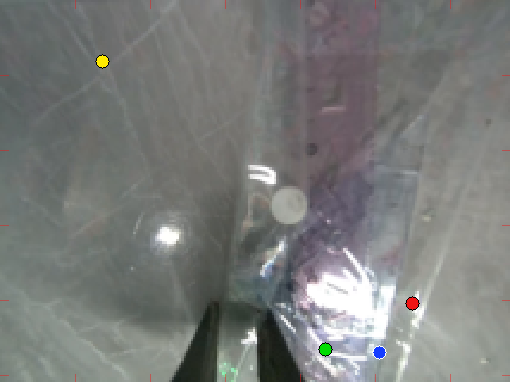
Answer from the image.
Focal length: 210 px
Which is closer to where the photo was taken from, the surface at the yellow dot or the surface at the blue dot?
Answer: The surface at the yellow dot
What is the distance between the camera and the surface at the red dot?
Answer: 0.097 m
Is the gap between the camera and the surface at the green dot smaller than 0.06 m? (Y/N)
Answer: N
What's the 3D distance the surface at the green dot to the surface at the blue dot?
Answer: 0.024 m
